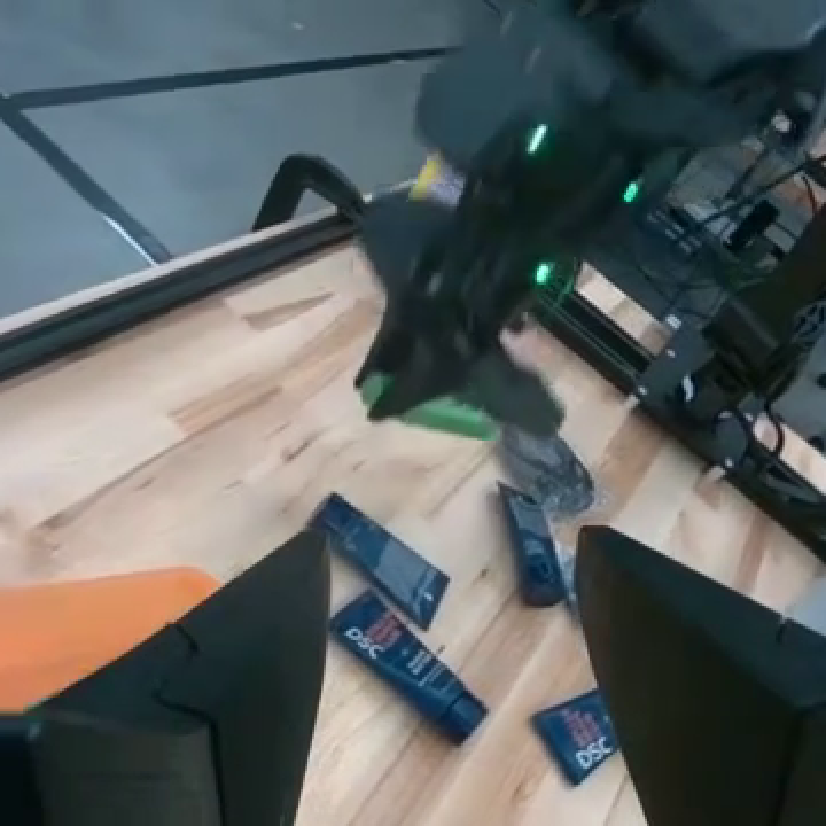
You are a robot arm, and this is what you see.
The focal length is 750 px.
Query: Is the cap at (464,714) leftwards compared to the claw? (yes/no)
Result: No.
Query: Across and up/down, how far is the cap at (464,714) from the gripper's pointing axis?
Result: Right 0.028 m; down 0.243 m.
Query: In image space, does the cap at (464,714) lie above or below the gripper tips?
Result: Below.
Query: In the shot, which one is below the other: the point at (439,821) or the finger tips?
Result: The point at (439,821).
